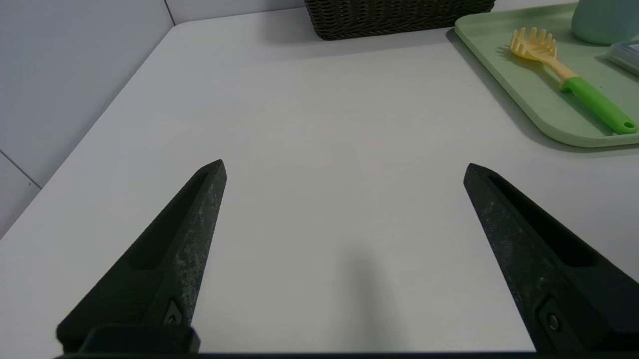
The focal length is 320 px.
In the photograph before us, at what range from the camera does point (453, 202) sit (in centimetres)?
22.1

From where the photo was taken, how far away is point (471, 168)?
117 mm

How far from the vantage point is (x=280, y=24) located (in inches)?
19.67

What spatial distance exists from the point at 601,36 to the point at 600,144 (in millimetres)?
189

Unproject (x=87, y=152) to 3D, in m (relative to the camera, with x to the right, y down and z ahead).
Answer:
(-0.227, -0.029, 0.313)

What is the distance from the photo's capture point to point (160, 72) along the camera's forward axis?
16.80 inches

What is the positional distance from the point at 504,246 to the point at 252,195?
0.184 metres

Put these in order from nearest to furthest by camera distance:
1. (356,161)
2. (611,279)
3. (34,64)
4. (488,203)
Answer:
1. (611,279)
2. (488,203)
3. (356,161)
4. (34,64)

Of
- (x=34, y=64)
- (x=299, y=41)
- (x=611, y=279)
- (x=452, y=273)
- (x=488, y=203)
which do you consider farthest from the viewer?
(x=299, y=41)

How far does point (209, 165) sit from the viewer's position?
11.5 cm

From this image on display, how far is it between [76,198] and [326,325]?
0.771ft

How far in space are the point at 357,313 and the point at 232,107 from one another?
251 mm

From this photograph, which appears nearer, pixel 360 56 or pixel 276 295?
pixel 276 295

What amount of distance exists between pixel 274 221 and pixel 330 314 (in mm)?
77

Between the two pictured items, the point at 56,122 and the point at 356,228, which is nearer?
the point at 356,228

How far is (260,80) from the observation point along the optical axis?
0.378 meters

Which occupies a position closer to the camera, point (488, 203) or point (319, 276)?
point (488, 203)

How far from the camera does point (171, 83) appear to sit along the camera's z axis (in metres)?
0.398

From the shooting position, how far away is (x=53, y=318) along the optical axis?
19.2 cm

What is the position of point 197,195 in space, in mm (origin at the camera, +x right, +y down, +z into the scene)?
(-38, 4, 100)

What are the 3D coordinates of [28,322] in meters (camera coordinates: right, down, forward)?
(-0.175, 0.085, 0.192)

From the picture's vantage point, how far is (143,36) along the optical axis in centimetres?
47.5

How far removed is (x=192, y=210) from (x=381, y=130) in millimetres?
221
